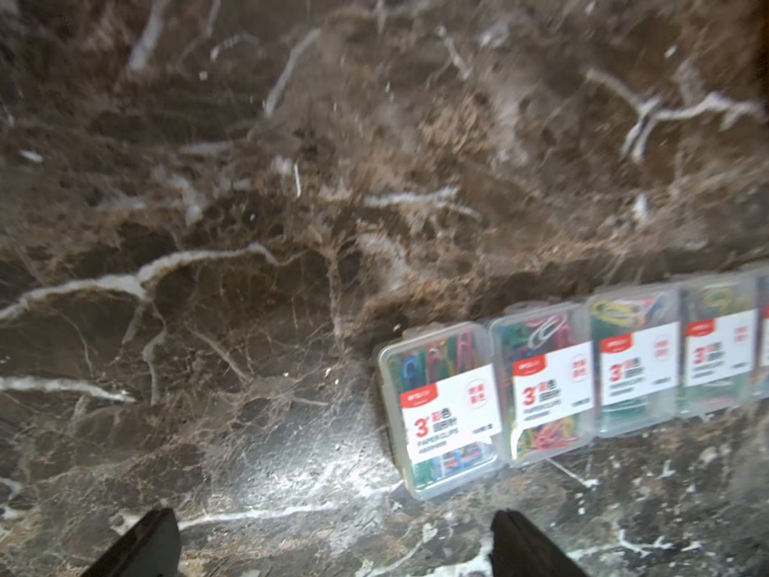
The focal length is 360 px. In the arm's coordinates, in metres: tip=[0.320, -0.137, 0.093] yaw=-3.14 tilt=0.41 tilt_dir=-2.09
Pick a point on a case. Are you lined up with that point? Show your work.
Case: at (543, 328)
Going straight down, the gripper lands at: (297, 414)
Gap right in the picture ≈ 0.117 m
Gap up in the picture ≈ 0.038 m
Picture right, in the arm's axes = (cos(yaw), sin(yaw)) = (cos(-3.14), sin(-3.14)) = (-1.000, -0.002)
Picture up, in the arm's axes = (-sin(yaw), cos(yaw)) = (0.002, -1.000)
Move = gap right × picture right + gap up × picture up = 0.117 × (-1.000, -0.002) + 0.038 × (0.002, -1.000) = (-0.117, -0.038) m
New position = tip + move = (0.320, -0.137) + (-0.117, -0.038) = (0.203, -0.175) m
Distance to move = √((-0.117)² + (-0.038)²) = 0.123 m
Lined up (within 0.02 m)? 0.123 ≥ 0.02, so no
